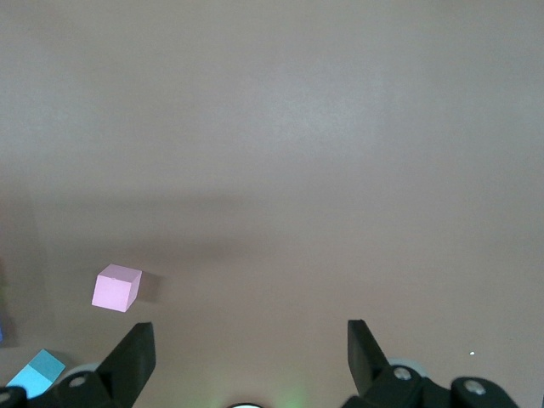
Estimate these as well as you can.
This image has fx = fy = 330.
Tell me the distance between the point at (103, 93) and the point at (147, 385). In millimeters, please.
599
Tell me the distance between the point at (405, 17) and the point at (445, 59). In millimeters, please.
107
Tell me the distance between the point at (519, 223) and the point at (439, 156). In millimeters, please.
222
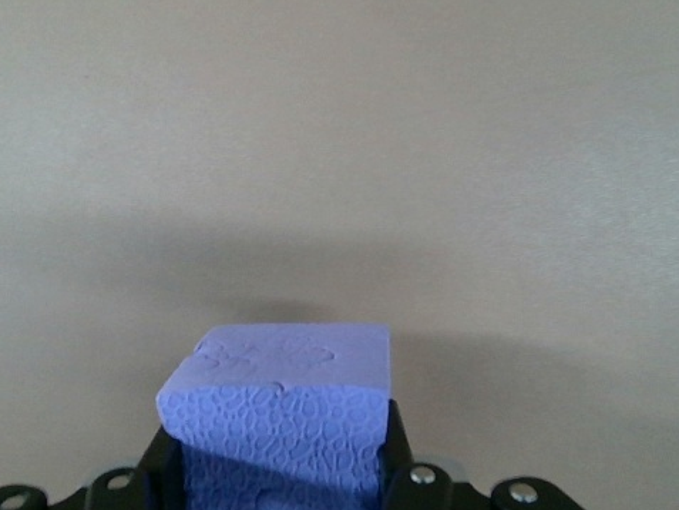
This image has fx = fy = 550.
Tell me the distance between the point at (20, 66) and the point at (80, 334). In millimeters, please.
154
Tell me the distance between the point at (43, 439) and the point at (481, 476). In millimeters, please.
233
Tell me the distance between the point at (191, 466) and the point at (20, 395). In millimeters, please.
224
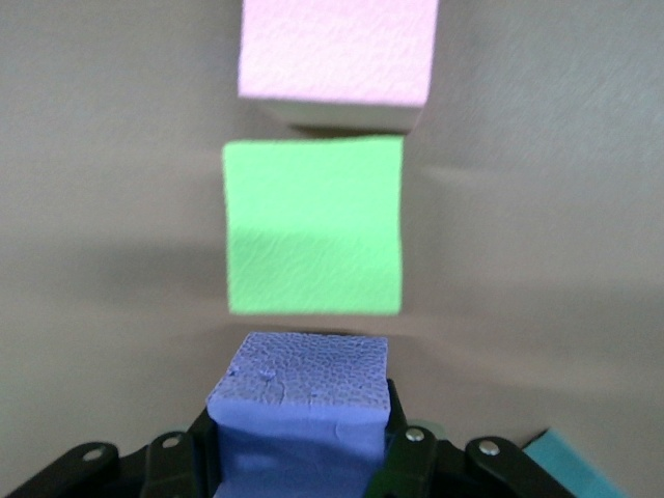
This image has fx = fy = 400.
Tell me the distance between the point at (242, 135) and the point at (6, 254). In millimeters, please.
149
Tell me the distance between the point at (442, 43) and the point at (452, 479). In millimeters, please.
168
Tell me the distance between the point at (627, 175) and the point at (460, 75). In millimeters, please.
86
